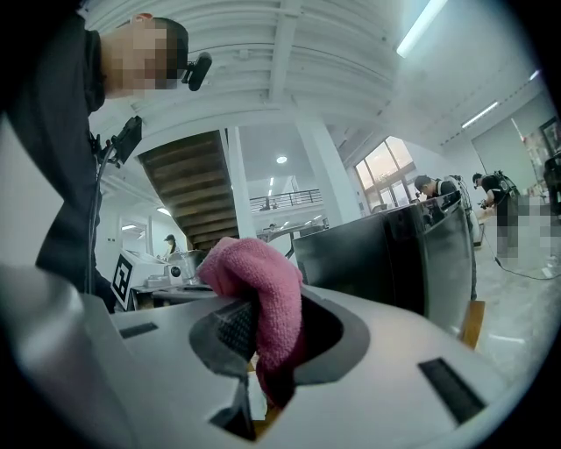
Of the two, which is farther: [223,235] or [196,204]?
[223,235]

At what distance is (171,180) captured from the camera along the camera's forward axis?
1849 millimetres

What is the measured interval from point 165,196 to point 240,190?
1809mm

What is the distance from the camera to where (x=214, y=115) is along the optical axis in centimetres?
117.9

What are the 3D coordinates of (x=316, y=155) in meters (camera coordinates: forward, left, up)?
(1.265, -0.390, 0.676)

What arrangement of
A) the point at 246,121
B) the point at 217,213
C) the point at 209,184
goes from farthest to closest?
the point at 217,213, the point at 209,184, the point at 246,121

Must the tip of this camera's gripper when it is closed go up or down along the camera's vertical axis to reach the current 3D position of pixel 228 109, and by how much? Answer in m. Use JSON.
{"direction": "up", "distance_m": 1.308}

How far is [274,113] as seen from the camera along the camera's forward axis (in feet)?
4.47

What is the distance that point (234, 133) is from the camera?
55.07 inches

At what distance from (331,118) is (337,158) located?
2.957 feet

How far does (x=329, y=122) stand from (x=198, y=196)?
244.9 centimetres

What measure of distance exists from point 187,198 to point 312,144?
7.251 ft

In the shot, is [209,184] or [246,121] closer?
[246,121]

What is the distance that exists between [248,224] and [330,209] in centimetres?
80.9

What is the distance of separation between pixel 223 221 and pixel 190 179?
3.681 ft

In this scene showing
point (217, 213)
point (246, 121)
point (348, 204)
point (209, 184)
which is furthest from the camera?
point (217, 213)

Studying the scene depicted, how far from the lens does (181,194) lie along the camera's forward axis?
2.06m

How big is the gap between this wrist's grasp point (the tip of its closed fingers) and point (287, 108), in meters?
1.90

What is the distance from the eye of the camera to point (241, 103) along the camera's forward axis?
3.974 feet

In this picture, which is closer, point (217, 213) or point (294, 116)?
point (294, 116)

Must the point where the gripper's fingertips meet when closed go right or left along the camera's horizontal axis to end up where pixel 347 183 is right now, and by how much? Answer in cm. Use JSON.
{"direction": "right", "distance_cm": 66.0}

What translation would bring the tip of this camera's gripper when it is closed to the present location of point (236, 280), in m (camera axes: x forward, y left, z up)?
(-0.015, 0.025, 0.008)

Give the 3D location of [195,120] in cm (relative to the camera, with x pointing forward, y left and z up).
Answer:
(115.3, 96.0, 115.5)

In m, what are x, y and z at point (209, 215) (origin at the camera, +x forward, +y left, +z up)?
(2.525, 1.441, 0.112)

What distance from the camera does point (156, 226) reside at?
2.61 metres

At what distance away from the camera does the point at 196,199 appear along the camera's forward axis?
2173mm

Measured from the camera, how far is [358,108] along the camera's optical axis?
157.0 cm
